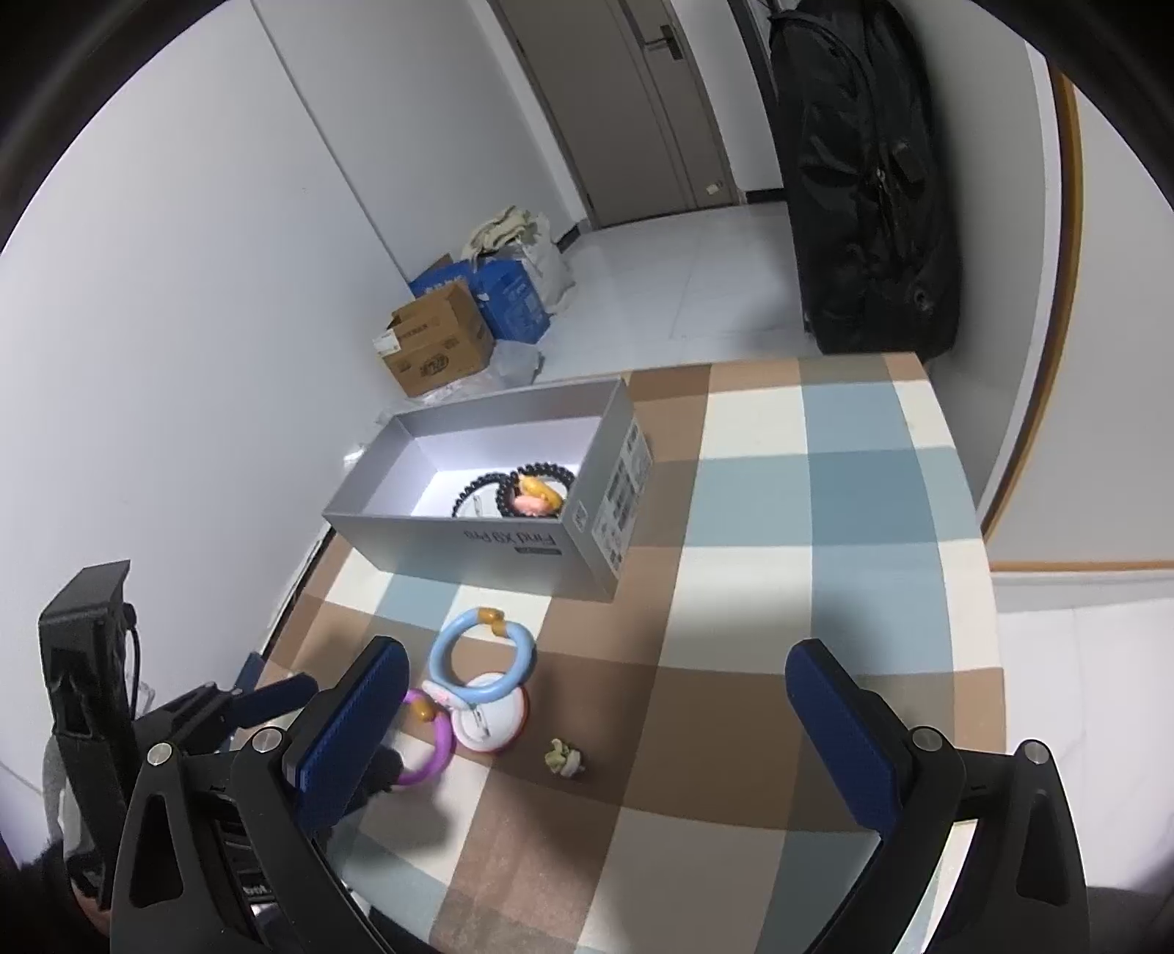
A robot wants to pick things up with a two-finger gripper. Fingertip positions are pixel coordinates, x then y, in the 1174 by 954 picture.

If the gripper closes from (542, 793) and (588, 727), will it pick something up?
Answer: Yes

